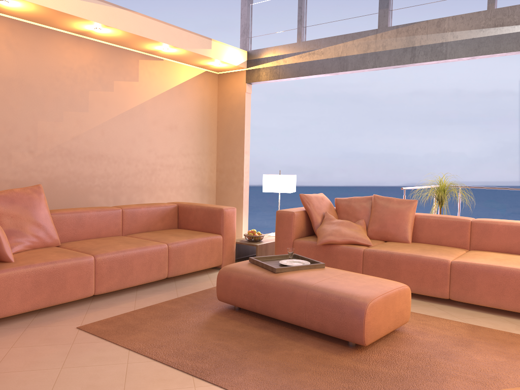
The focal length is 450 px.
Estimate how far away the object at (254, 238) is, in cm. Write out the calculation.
Edges: (244, 236), (264, 236)
Real size ≈ 22.7 cm
Apparent size = 264 - 244 = 20 px
Depth = focal length * real size / apparent size = 450 * 22.7 / 20 = 510.8 cm
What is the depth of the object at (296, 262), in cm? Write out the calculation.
Edges: (279, 262), (310, 262)
Real size ≈ 23.9 cm
Apparent size = 310 - 279 = 31 px
Depth = focal length * real size / apparent size = 450 * 23.9 / 31 = 346.9 cm
